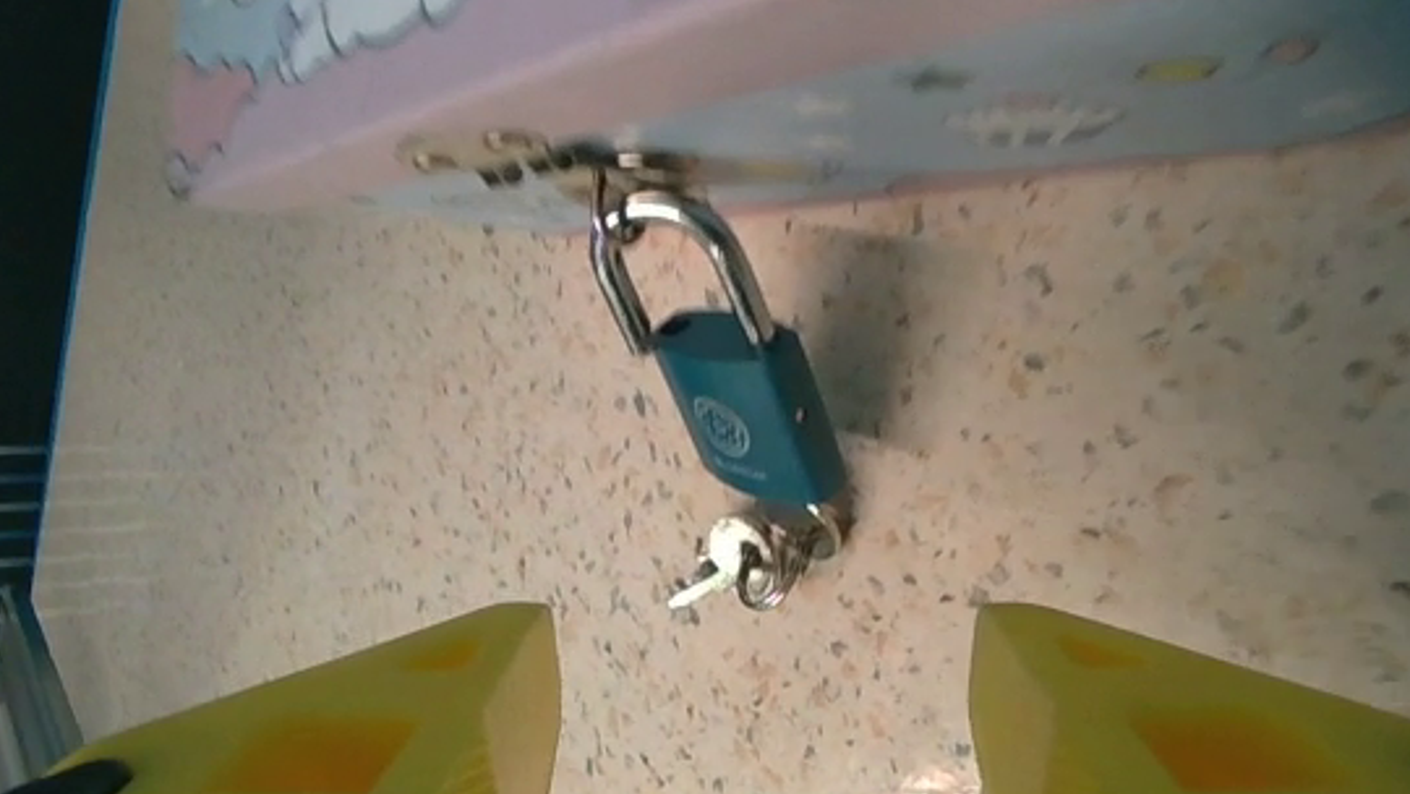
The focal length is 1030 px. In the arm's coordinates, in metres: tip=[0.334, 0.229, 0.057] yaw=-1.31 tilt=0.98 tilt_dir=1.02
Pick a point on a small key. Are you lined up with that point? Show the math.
Small key: at (735, 549)
Spot straight below the gripper: (1046, 603)
Gap right in the image ≈ -0.052 m
Gap up in the image ≈ 0.004 m
Image right, in the arm's axes = (cos(yaw), sin(yaw)) = (cos(-1.31), sin(-1.31)) = (0.258, -0.966)
Image up, in the arm's axes = (-sin(yaw), cos(yaw)) = (0.966, 0.258)
Move = gap right × image right + gap up × image up = -0.052 × (0.258, -0.966) + 0.004 × (0.966, 0.258) = (-0.010, 0.051) m
New position = tip + move = (0.334, 0.229) + (-0.010, 0.051) = (0.324, 0.280) m
Distance to move = √((-0.010)² + 0.051²) = 0.052 m
Lined up (within 0.02 m)? 0.052 ≥ 0.02, so no
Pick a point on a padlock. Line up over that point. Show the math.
Padlock: at (735, 369)
Spot straight below the gripper: (1046, 603)
Gap right in the image ≈ -0.026 m
Gap up in the image ≈ 0.029 m
Image right, in the arm's axes = (cos(yaw), sin(yaw)) = (cos(-1.31), sin(-1.31)) = (0.258, -0.966)
Image up, in the arm's axes = (-sin(yaw), cos(yaw)) = (0.966, 0.258)
Move = gap right × image right + gap up × image up = -0.026 × (0.258, -0.966) + 0.029 × (0.966, 0.258) = (0.021, 0.033) m
New position = tip + move = (0.334, 0.229) + (0.021, 0.033) = (0.355, 0.262) m
Distance to move = √(0.021² + 0.033²) = 0.039 m
Lined up before moving (within 0.02 m)? 0.039 ≥ 0.02, so no
